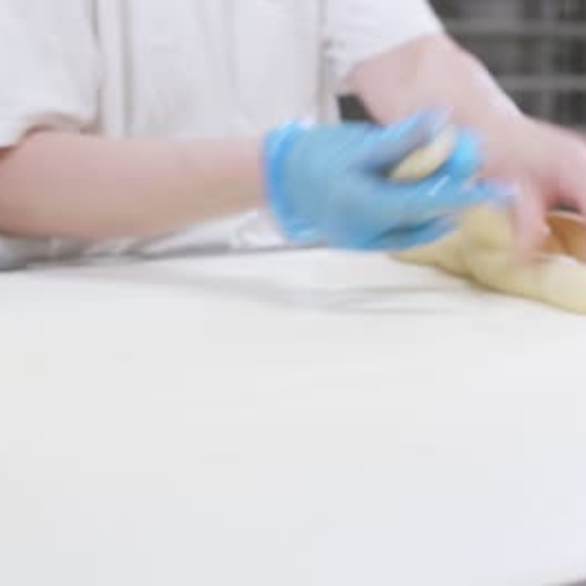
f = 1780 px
### How far away from the viewer does the blue latex glove sit (metres)? A rough figure will do. Return JSON.
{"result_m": 1.2}

### What's the camera's distance to the dough at (538, 274) (metres)? A rough figure will do. Return JSON.
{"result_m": 1.3}

### Could a parallel gripper set to 0.1 m close around the blue latex glove? Return JSON.
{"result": true}

